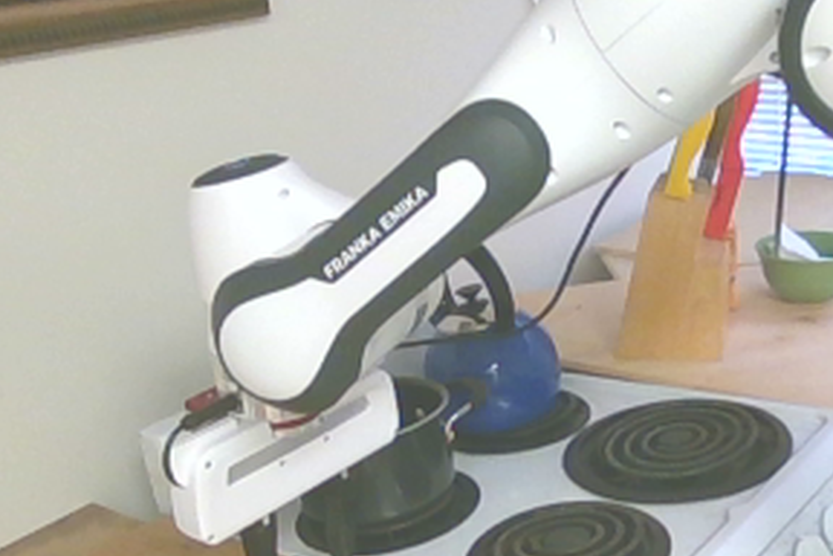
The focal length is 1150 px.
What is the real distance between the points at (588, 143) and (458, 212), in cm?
8.1
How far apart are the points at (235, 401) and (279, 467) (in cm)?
6.4
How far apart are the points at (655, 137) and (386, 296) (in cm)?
17.8
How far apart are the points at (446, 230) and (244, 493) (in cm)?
30.4
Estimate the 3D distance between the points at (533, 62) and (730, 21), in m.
0.11
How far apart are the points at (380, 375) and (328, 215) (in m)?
0.18
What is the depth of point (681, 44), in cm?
59.8
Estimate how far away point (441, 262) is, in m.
0.65
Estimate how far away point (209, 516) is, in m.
0.82
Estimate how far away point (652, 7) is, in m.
0.59
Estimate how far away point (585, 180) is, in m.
0.66
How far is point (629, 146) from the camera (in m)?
0.65
